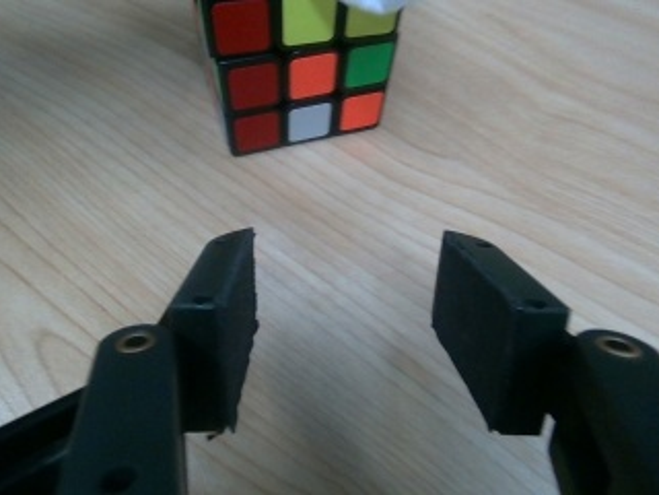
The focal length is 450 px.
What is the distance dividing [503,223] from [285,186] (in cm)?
7.2

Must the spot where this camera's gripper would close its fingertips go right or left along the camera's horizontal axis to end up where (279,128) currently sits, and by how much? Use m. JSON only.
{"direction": "left", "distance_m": 0.019}

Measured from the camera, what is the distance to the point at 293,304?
0.126 metres

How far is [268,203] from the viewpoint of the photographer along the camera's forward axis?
0.145m

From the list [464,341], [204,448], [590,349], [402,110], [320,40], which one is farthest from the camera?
[402,110]

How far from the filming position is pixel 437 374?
0.119 metres

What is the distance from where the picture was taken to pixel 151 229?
0.136 meters

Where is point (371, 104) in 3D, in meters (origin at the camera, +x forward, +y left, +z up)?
(0.154, -0.014, 0.049)

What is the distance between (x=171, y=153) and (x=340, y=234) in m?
0.067

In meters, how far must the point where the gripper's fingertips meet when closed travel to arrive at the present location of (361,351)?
0.024

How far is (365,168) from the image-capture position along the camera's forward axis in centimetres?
15.7

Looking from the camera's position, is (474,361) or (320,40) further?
(320,40)

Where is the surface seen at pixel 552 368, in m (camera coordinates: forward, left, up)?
(0.070, -0.034, -0.018)

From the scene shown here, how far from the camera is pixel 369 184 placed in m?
0.152

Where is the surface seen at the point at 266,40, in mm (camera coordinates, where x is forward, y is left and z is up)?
(120, 17, 56)

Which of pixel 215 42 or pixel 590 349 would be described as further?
pixel 215 42

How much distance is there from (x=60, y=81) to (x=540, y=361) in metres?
0.190

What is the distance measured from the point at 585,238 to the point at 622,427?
0.111 m

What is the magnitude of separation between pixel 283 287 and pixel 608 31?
0.656ft

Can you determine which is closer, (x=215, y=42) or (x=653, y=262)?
(x=215, y=42)

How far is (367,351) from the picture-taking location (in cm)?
12.1

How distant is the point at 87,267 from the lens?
12.8cm

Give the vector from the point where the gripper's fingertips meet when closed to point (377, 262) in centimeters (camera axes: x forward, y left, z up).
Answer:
(2.3, -1.3, 0.2)

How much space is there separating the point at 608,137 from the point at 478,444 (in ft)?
0.424

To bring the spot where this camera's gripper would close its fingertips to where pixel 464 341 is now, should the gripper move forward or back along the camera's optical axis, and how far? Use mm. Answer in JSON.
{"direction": "back", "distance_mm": 29}

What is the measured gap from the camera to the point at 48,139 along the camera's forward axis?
0.153m

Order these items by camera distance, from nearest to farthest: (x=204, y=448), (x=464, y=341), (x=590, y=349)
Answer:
(x=590, y=349), (x=464, y=341), (x=204, y=448)
